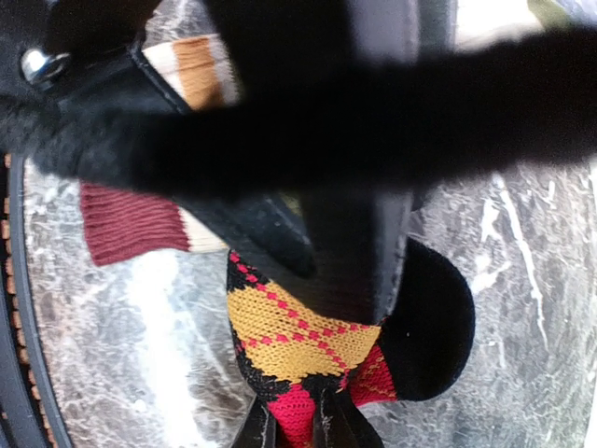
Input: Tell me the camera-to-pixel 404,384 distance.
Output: Roughly 0.096 metres.
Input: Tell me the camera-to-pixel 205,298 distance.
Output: Roughly 0.104 metres.
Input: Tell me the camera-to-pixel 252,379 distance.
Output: Roughly 0.072 metres.
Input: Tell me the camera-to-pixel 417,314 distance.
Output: Roughly 0.100 metres.
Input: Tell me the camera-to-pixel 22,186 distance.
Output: Roughly 0.095 metres.
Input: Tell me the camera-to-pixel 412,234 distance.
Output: Roughly 0.112 metres.
